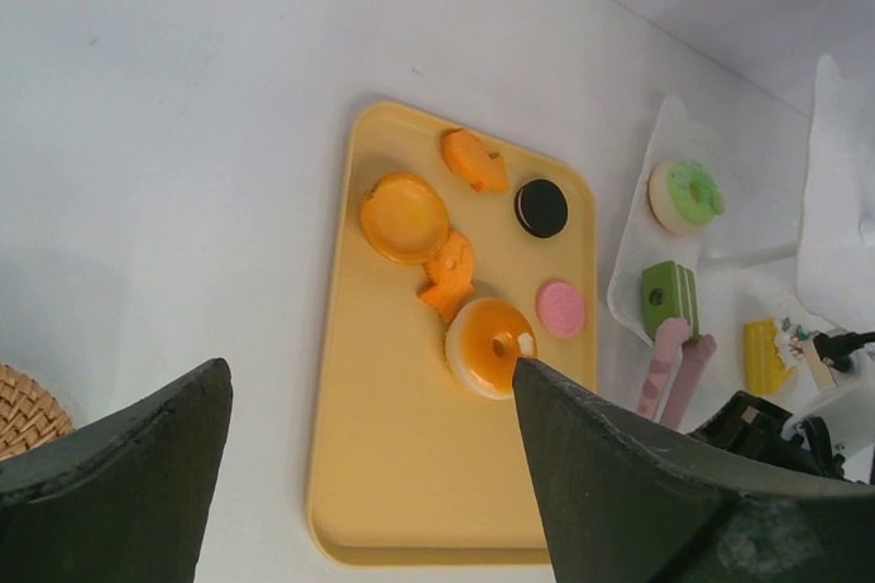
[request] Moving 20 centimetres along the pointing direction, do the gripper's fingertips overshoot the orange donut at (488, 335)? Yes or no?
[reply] Yes.
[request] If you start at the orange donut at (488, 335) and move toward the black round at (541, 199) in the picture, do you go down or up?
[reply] Up.
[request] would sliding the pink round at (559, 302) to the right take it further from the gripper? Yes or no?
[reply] Yes.
